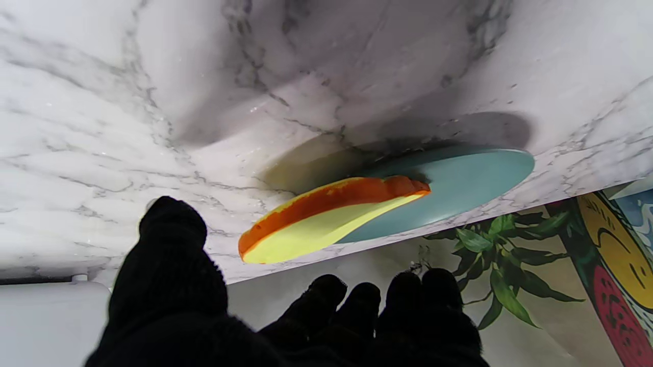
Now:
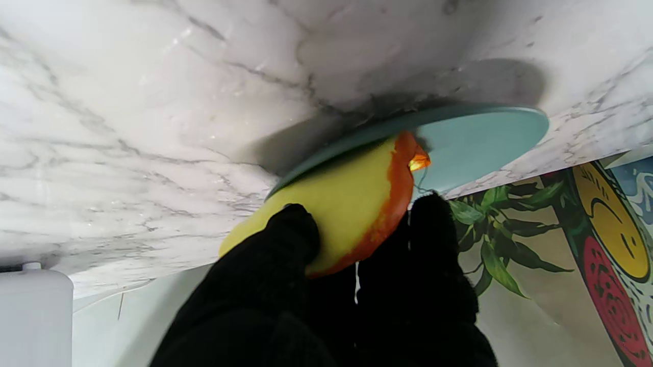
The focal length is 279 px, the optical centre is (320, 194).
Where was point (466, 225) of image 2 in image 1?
[474, 253]
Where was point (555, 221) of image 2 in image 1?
[563, 250]
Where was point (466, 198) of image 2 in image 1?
[473, 226]
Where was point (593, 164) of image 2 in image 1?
[596, 194]
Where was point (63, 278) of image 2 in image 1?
[104, 290]
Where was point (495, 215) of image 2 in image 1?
[502, 243]
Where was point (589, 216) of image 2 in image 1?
[597, 245]
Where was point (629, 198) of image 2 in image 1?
[636, 228]
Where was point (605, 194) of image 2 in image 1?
[611, 224]
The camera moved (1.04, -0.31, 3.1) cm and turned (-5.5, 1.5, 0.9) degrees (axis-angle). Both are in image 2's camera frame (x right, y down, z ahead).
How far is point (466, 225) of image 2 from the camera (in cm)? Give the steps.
In image 1: (474, 253)
Lens distortion: small
Without the rotation = (474, 253) rotated by (5.5, -1.5, -0.9) degrees = (463, 223)
Parallax in x = 463 - 466 = -3 px, too small to triangulate
Depth ≈ 64.1 cm
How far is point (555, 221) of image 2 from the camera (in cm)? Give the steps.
In image 1: (563, 250)
Lens distortion: small
Without the rotation = (563, 250) rotated by (5.5, -1.5, -0.9) degrees = (548, 218)
Parallax in x = 548 - 555 = -7 px, too small to triangulate
Depth ≈ 61.2 cm
